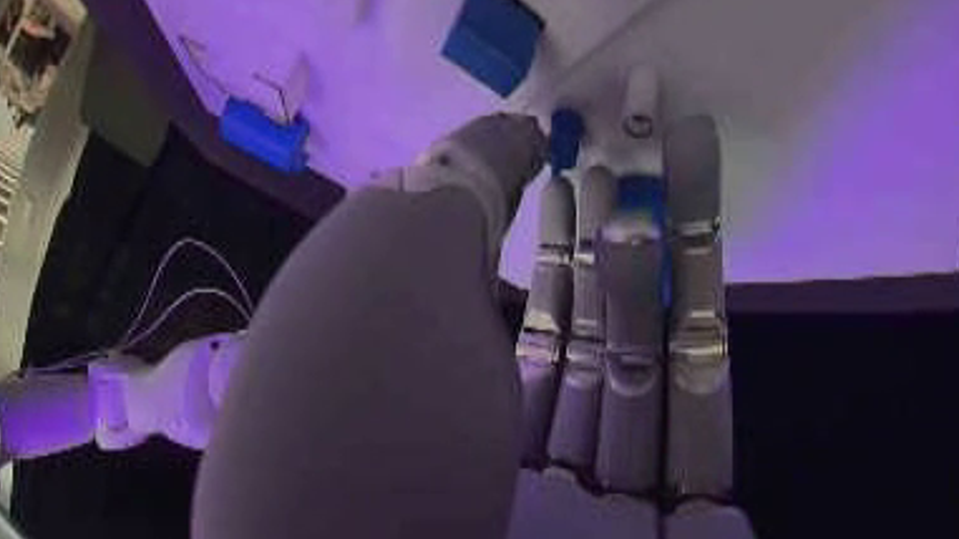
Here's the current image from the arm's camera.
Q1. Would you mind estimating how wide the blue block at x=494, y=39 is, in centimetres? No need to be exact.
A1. I'd say 2 centimetres.

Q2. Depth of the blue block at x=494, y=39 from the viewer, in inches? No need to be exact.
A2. Looks like 3 inches.

